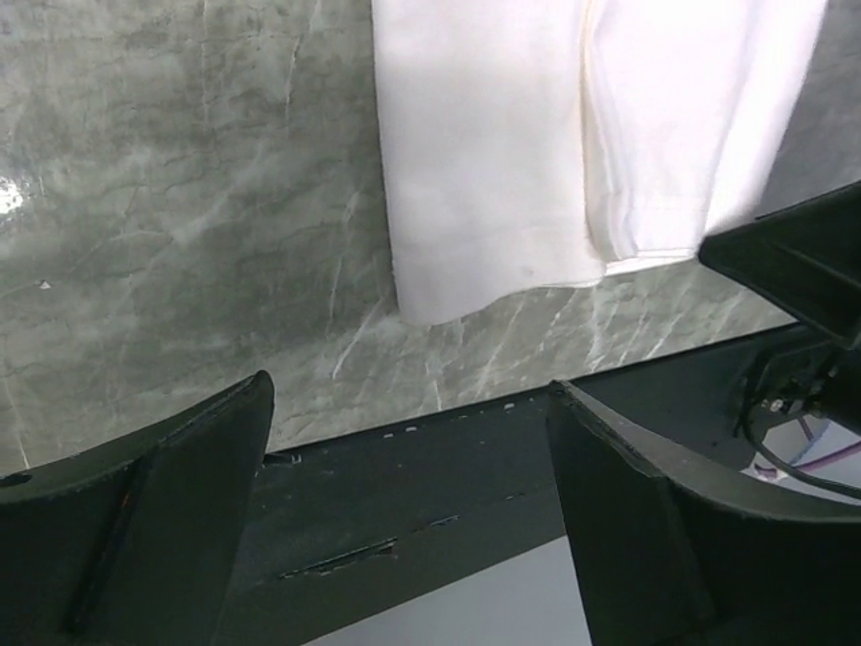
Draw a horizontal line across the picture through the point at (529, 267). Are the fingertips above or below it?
below
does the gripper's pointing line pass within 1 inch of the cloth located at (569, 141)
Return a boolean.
false
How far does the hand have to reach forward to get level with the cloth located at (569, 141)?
3.9 inches
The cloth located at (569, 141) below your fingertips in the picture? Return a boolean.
false
